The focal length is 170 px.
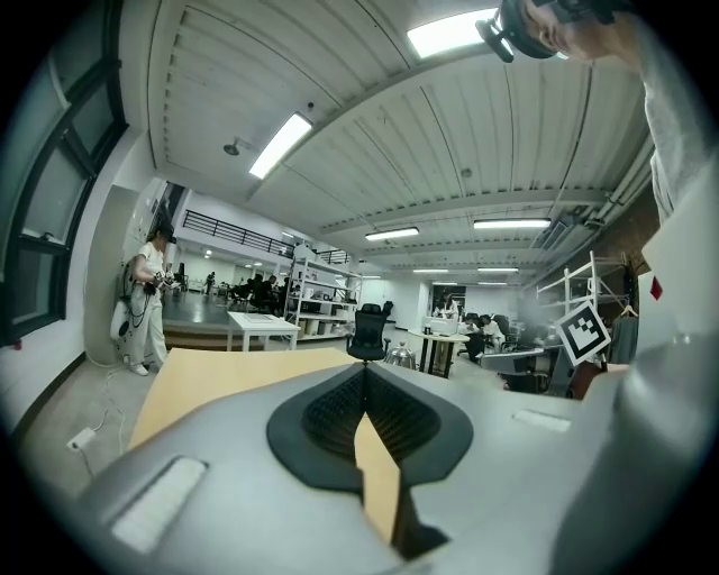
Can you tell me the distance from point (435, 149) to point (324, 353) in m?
2.258

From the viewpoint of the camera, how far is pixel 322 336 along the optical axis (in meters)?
3.705

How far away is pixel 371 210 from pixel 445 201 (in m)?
1.328

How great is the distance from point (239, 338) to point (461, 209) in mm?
4216

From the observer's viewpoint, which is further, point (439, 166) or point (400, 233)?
point (400, 233)

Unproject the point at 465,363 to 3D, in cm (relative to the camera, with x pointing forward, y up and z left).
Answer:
(313.5, -177.1, -224.6)

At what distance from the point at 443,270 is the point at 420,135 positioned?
4.187m

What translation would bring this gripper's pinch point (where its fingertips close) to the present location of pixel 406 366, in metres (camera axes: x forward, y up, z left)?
(0.482, -0.269, -0.159)

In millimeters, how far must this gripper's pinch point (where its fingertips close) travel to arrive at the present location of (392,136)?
2105

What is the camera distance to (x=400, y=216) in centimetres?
282.7

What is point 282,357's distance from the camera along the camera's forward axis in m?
0.820

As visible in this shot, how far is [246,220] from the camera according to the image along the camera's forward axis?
167.86 inches

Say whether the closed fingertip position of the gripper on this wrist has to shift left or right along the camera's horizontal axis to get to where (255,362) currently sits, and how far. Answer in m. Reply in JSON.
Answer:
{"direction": "left", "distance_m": 0.518}

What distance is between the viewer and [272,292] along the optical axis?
4038mm

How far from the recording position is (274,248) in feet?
15.676

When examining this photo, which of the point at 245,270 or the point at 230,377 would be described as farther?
the point at 245,270

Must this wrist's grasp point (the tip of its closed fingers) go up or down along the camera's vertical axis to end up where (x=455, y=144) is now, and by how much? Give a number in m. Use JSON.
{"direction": "up", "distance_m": 1.525}

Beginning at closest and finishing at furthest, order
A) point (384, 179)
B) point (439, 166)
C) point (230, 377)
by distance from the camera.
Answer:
point (230, 377), point (439, 166), point (384, 179)

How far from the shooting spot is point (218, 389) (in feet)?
1.334

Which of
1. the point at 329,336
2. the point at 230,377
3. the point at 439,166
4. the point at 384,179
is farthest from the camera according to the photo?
the point at 329,336

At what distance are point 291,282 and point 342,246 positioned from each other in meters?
1.754

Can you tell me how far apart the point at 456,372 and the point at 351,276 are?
3.323 meters

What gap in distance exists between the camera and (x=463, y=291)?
5.109 m

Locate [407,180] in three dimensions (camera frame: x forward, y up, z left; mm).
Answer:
(2105, 1417, -626)

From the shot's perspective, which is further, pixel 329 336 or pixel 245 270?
pixel 245 270

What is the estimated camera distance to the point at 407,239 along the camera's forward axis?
4.163m

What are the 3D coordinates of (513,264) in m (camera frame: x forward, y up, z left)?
(4.190, 0.542, -4.693)
